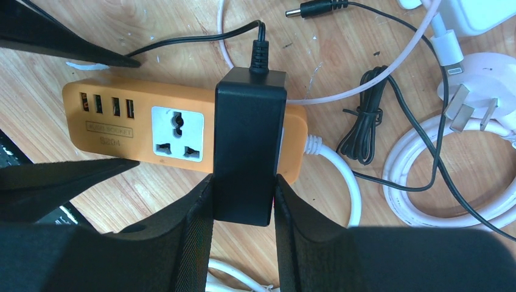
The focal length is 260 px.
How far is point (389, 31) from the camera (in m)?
0.156
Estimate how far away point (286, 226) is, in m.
0.082
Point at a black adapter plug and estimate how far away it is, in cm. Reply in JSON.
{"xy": [249, 134], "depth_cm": 11.4}
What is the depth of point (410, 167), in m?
0.185
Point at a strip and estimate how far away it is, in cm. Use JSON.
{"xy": [116, 131], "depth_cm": 17.2}
